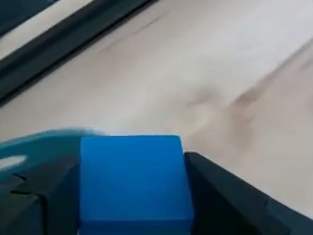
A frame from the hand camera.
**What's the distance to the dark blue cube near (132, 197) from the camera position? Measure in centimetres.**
9.6 centimetres from the camera.

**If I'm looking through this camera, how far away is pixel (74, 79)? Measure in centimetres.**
About 24.7 centimetres.

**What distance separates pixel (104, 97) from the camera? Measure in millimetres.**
Roughly 248 millimetres.

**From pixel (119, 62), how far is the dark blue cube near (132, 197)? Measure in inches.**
I'd say 6.9 inches.

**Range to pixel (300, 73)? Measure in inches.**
Approximately 11.1 inches.

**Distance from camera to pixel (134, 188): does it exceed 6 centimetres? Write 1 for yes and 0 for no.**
1

